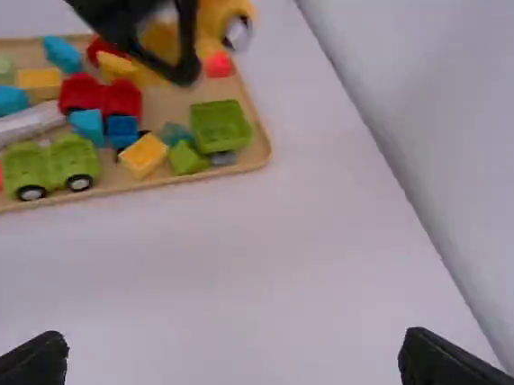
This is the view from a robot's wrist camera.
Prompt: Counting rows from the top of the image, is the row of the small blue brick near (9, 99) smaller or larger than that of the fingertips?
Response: The row number is smaller for the small blue brick near (9, 99).

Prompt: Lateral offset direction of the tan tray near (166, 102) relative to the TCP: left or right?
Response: For the tan tray near (166, 102), it's left.

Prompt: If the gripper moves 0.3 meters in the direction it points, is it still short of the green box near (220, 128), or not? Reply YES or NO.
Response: YES

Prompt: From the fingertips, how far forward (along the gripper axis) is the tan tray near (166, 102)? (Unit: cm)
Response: 42.4 centimeters ahead.

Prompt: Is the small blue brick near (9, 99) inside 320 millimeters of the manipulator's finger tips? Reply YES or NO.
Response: NO

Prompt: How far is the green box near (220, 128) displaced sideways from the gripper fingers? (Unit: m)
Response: 0.018 meters to the left, roughly.

